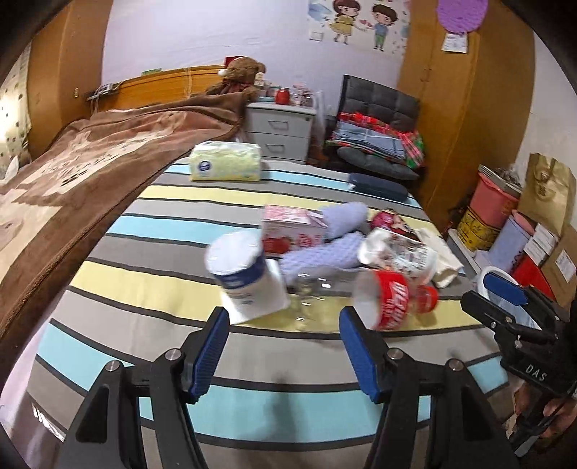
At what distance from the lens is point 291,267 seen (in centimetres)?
22.4

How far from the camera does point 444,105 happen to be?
0.681 m

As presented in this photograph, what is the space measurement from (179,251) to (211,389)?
16.1 centimetres

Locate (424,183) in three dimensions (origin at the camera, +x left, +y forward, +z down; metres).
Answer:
(-0.710, 0.939, -0.353)

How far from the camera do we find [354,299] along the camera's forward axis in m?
0.223

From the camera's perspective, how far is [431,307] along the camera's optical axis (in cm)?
19.1

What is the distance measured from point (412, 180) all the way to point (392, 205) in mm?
665

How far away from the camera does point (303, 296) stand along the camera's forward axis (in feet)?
0.731

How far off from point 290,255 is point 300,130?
40.54 inches

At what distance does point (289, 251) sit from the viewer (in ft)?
0.756

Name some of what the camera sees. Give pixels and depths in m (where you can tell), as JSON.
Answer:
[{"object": "pink box", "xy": [292, 227], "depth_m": 0.228}, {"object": "yellow tissue pack", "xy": [225, 160], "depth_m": 0.356}, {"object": "bottle", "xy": [386, 299], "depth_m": 0.166}, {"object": "dark blue case", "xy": [379, 185], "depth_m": 0.423}, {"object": "white-and-blue carton", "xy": [249, 277], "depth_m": 0.161}, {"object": "brown blanket", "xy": [72, 173]}]

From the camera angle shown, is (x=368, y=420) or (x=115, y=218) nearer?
(x=368, y=420)

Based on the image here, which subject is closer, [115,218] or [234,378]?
[234,378]

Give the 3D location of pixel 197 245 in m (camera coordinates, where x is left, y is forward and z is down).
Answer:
(0.107, 0.252, -0.008)

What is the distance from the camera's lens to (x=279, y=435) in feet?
0.396

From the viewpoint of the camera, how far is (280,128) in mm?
1019

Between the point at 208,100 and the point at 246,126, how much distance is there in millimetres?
264

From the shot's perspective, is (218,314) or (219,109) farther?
(219,109)
